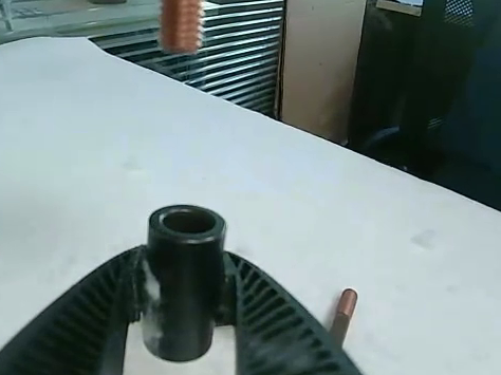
From the image, the width of the short black cylindrical sleeve located at [186, 248] is estimated at 2.1 centimeters.
Tip to tip, the short black cylindrical sleeve located at [186, 248] measures about 4.3 centimeters.
Measured from the camera, the short black cylindrical sleeve located at [186, 248] is 11.9 centimeters away.
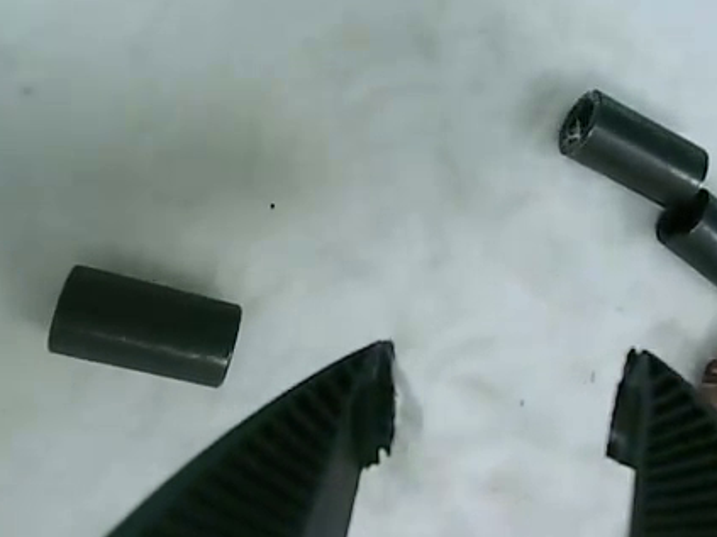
From the image, the width of the lone sleeve located at [143, 326] is estimated at 1.7 centimeters.
Measured from the camera, the lone sleeve located at [143, 326] is 14.5 centimeters away.
